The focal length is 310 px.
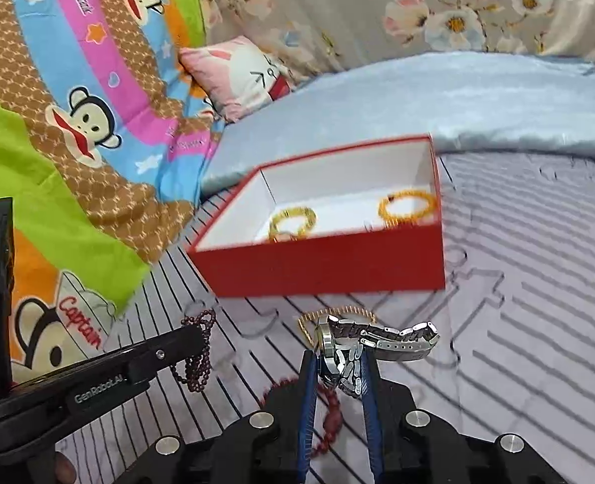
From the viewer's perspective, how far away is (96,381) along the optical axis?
0.09m

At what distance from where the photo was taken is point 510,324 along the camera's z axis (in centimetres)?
17.4

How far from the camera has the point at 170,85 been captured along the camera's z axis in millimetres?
806

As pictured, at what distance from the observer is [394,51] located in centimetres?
97.2

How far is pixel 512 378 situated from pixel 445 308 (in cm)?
7.7

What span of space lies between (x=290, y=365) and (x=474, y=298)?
0.15m

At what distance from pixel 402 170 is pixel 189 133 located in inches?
23.52

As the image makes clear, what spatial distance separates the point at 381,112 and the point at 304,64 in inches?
29.41

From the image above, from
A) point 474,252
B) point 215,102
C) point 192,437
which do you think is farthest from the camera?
point 215,102

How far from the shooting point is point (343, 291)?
256 millimetres

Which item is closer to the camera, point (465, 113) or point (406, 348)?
point (406, 348)

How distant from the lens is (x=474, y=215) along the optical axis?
27.6cm

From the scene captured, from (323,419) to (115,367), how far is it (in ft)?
0.46

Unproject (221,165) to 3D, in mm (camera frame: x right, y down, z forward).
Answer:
(-151, -152, 588)

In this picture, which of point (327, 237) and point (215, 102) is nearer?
point (327, 237)

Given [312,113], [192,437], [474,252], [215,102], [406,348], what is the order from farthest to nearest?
[215,102]
[312,113]
[474,252]
[192,437]
[406,348]

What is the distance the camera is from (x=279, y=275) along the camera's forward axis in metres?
0.27

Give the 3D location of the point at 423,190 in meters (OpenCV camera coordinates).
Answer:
(0.148, -0.065, 0.346)

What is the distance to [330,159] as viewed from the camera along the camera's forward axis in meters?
0.38

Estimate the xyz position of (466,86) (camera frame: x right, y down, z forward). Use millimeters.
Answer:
(380, -390, 590)

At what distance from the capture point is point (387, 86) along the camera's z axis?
2.466ft

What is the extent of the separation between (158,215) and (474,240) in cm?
53.3

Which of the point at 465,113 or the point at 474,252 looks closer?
the point at 474,252
